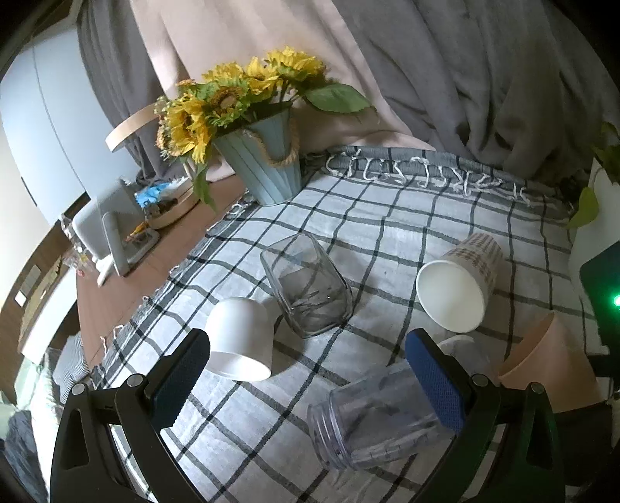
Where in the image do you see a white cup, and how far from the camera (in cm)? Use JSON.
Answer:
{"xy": [240, 337], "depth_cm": 17.8}

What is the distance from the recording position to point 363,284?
25.5 centimetres

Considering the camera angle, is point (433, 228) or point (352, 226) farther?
point (352, 226)

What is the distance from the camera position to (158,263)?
1.369 ft

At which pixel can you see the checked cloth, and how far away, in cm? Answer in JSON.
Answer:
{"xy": [388, 217], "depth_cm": 31.9}

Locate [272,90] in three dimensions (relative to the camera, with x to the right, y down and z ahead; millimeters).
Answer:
(-46, -232, 256)

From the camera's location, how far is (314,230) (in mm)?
342

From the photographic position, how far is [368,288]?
0.817 ft

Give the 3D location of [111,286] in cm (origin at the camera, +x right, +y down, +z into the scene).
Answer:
(-46.0, 5.7, 41.9)

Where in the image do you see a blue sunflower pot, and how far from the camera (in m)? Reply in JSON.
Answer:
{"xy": [267, 166], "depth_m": 0.357}

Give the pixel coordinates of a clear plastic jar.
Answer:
(380, 418)

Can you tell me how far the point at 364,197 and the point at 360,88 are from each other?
196 millimetres

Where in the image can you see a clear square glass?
[306, 283]

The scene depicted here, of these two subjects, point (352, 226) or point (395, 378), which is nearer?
point (395, 378)

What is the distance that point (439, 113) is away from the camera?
265 mm

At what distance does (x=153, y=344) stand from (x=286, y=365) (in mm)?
204

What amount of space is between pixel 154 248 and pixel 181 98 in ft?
1.131

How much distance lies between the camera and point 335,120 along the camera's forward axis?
0.375 m

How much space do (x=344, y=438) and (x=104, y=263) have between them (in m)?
0.689

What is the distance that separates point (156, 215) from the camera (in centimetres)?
50.5

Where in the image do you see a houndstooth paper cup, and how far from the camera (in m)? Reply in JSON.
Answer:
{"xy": [461, 286], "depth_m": 0.158}

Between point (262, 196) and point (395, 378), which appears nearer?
point (395, 378)

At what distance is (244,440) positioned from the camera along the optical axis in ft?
0.544
